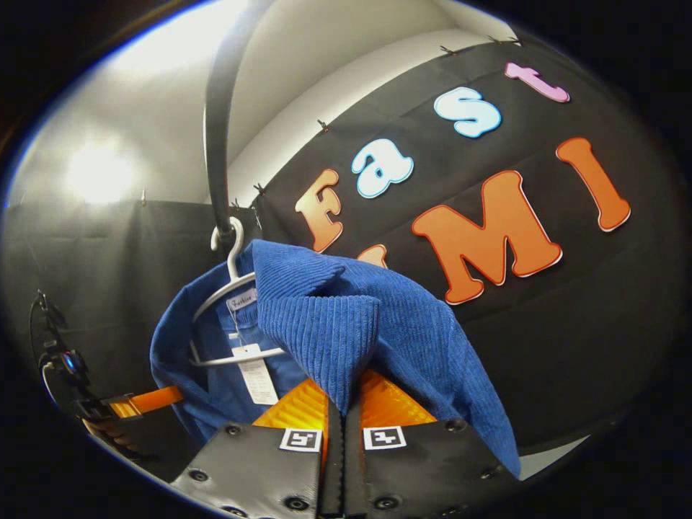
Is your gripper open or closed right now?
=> It looks closed.
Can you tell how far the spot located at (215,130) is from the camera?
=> 11.7 cm
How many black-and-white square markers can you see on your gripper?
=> There are two black-and-white square markers on the gripper.
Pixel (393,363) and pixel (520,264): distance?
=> 57.6 cm
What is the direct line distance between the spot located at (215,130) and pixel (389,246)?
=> 66.4 cm
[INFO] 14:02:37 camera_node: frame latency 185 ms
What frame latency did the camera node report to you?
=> The camera node reported a frame latency of 185 ms.
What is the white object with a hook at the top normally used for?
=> It is normally used for hanging up clothes.
